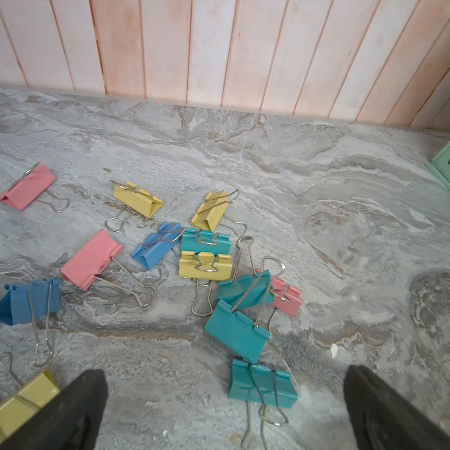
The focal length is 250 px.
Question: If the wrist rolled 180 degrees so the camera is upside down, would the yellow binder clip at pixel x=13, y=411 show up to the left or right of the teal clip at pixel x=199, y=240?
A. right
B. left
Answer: A.

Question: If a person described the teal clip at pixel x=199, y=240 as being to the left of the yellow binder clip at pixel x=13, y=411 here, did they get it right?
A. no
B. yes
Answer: A.

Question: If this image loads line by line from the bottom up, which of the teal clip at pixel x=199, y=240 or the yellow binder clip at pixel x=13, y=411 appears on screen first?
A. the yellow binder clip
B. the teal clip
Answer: A.

